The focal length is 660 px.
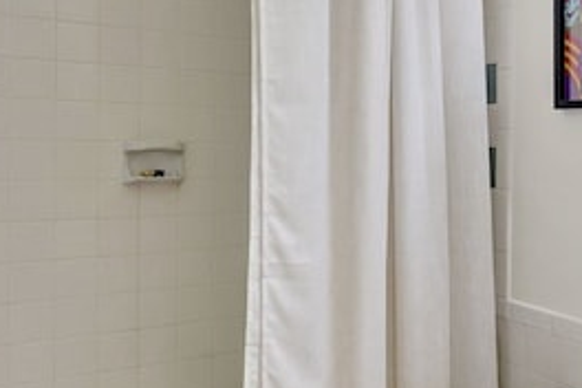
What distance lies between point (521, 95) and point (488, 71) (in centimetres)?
15

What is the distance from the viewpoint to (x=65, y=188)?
2143 mm

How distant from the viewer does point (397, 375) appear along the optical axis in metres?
1.61

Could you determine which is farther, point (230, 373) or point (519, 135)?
point (230, 373)

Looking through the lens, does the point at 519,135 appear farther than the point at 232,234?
No

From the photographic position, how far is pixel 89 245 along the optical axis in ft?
7.16

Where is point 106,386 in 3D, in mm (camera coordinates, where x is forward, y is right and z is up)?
(2233, -532, -580)

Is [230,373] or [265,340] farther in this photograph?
[230,373]

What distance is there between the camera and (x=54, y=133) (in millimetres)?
2120

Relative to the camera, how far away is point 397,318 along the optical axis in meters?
1.60

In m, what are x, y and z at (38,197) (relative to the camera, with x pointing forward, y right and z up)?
(2.12, -0.70, 0.00)

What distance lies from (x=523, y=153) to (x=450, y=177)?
20 cm

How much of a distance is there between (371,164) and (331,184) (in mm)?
110

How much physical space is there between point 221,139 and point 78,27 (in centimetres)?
54

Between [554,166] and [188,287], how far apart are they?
1280 mm

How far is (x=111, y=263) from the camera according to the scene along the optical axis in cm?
221

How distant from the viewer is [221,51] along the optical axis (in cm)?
230

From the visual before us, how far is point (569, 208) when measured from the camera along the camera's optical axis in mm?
1503

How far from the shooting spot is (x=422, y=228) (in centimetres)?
158

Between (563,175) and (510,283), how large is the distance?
1.15 ft

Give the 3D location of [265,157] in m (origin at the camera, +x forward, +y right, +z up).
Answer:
(1.44, -0.04, 0.08)
